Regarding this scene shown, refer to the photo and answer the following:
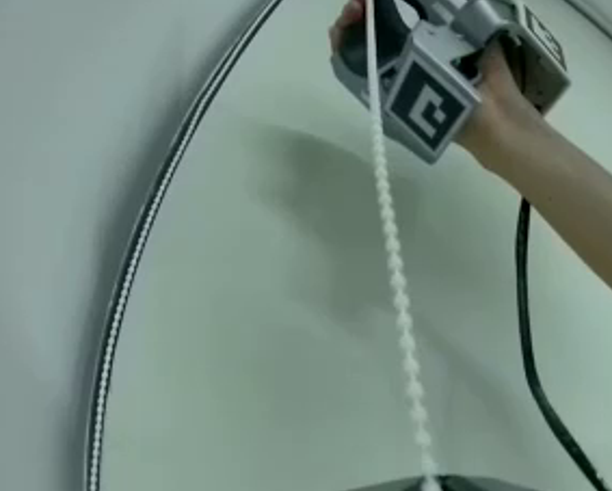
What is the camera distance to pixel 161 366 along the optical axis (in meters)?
0.23

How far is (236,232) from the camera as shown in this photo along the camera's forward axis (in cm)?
27.9

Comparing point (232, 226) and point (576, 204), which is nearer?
point (576, 204)

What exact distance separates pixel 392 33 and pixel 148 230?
0.787 feet

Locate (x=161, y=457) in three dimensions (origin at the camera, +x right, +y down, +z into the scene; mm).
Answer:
(-110, 135, 205)

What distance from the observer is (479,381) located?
0.791ft

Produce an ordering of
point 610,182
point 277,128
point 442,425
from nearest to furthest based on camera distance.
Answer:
1. point 610,182
2. point 442,425
3. point 277,128

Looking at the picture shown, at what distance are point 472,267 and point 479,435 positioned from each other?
0.537ft

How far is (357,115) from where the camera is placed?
0.35m

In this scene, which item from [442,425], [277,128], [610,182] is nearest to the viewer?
[610,182]

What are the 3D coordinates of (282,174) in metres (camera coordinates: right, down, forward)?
(-0.022, -0.062, 0.307)

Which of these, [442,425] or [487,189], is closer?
[442,425]

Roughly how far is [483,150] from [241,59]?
278 mm

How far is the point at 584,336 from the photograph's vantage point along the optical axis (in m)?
0.27

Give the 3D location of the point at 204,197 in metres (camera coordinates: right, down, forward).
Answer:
(-0.083, -0.039, 0.288)

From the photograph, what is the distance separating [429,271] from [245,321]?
162 mm

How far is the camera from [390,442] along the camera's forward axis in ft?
0.71

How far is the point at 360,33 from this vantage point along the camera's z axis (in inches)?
9.67

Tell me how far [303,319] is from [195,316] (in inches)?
3.11

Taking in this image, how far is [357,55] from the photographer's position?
241 mm

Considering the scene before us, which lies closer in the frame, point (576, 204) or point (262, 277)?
point (576, 204)

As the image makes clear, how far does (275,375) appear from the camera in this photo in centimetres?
23.5

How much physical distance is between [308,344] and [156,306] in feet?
0.38
